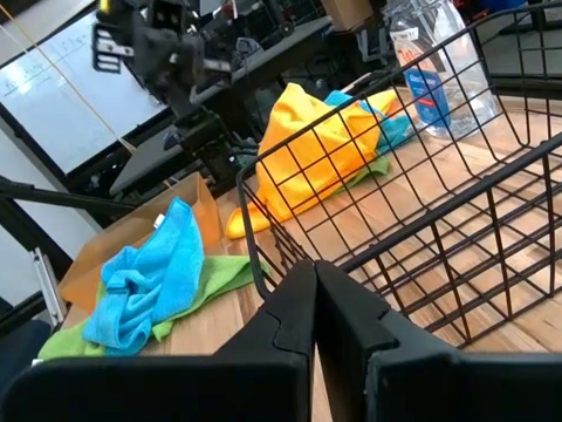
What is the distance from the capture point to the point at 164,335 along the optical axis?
1.406 ft

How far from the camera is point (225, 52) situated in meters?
0.547

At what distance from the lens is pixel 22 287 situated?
112.30 inches

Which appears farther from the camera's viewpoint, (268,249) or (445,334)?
(268,249)

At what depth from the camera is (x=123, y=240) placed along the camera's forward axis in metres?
0.677

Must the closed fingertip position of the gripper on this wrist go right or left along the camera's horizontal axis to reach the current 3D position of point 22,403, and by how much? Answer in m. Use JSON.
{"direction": "left", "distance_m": 0.035}

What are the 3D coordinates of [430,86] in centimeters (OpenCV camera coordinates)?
(16.9, -14.1, 42.8)

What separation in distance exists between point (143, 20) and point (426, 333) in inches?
22.33

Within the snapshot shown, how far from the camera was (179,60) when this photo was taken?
19.11 inches

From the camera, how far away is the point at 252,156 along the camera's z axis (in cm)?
77.0

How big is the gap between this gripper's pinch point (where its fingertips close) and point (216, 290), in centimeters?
34.8

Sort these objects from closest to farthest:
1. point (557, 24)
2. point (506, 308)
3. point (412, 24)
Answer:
1. point (506, 308)
2. point (412, 24)
3. point (557, 24)

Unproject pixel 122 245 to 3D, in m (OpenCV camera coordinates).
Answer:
(-0.283, 0.062, 0.675)

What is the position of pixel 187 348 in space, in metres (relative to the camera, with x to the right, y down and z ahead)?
(-0.096, 0.142, 0.391)

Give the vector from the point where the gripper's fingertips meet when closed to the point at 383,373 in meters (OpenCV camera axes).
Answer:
(0.004, 0.005, -0.055)

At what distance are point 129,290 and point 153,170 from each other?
681mm

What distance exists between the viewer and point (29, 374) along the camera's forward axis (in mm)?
35

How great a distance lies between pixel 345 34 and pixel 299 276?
107.65 inches

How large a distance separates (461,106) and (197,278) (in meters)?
0.357

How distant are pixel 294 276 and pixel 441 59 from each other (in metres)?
0.404

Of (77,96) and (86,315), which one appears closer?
(86,315)

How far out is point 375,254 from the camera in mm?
163

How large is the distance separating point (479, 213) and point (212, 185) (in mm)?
527

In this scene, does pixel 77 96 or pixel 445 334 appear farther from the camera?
pixel 77 96

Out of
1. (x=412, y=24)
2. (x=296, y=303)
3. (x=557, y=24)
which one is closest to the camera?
(x=296, y=303)

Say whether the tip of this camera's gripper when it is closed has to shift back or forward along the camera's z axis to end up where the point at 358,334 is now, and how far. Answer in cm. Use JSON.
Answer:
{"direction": "back", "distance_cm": 4.4}

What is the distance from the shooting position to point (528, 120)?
0.400m
